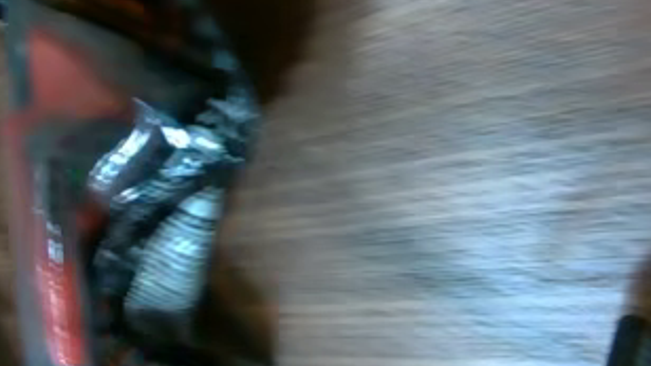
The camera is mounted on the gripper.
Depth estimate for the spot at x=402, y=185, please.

Roughly 115 mm.

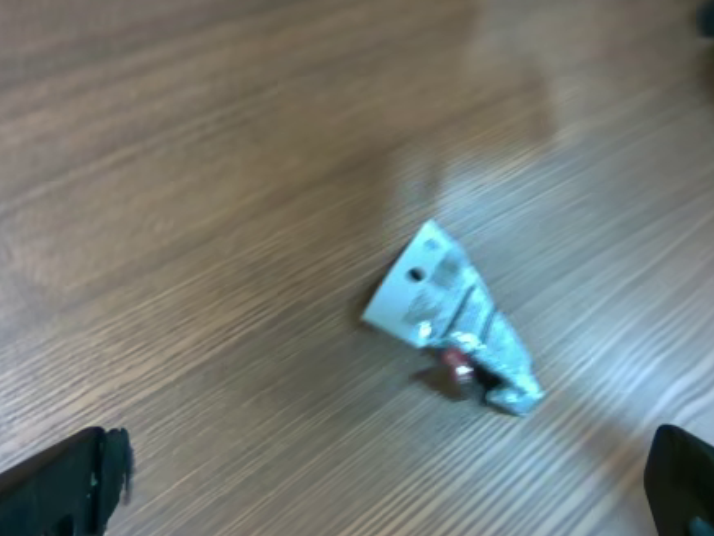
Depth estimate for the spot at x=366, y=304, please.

Roughly 314 mm.

